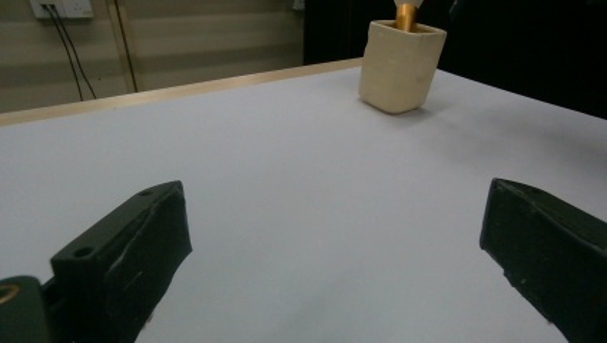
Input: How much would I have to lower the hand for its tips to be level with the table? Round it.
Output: 4 inches
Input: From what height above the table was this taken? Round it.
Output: 7 inches
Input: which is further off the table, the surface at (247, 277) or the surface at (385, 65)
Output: the surface at (385, 65)
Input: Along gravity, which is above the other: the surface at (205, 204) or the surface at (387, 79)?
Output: the surface at (387, 79)
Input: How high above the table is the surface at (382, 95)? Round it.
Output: 1 inch
